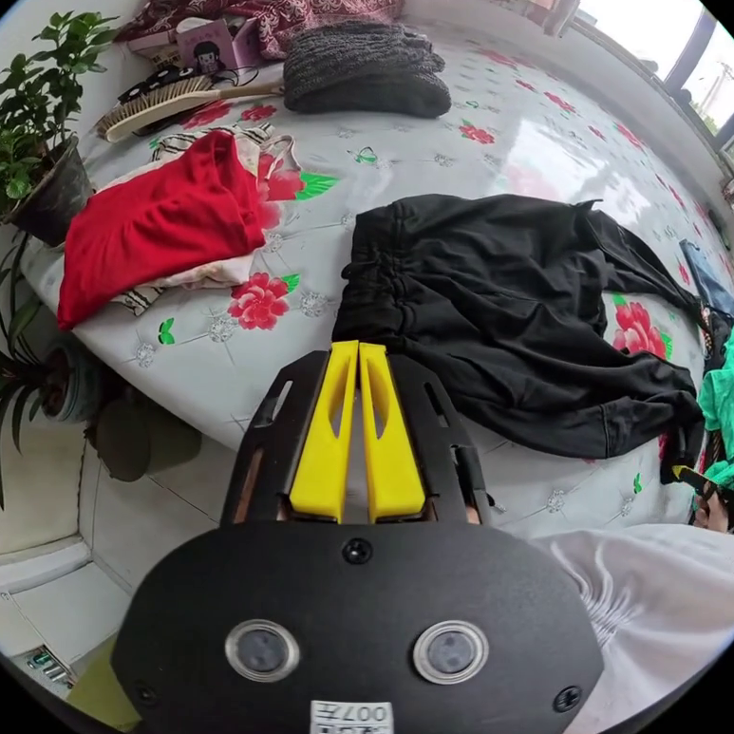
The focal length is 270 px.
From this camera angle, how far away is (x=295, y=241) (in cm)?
26.2

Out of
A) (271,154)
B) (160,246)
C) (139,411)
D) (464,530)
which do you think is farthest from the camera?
(139,411)

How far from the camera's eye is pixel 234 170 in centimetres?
22.5

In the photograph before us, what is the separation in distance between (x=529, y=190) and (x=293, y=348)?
412mm

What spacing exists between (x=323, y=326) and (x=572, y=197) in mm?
476

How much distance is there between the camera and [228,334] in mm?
235

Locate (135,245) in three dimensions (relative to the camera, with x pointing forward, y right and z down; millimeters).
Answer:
(194, -242, -120)

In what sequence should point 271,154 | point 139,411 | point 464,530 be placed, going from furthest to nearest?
point 139,411 → point 271,154 → point 464,530

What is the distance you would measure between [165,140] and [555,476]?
664 millimetres

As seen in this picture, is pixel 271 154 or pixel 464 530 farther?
pixel 271 154

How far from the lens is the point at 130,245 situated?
192mm

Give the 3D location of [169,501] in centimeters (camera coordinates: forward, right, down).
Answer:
(76.7, -73.2, 52.5)

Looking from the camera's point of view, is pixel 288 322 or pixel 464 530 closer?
pixel 464 530

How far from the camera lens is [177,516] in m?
0.76

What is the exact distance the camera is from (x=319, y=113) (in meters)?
0.31

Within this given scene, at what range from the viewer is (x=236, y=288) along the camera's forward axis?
0.814 ft

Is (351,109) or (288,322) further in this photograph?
(351,109)

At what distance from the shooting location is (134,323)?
22.8 cm

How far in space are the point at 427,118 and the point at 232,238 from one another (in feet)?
1.30

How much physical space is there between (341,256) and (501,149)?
0.37 meters

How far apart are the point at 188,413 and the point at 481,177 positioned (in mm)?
477

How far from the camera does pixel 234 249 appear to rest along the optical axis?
0.23 m

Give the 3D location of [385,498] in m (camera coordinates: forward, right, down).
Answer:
(0.065, 0.005, 0.034)
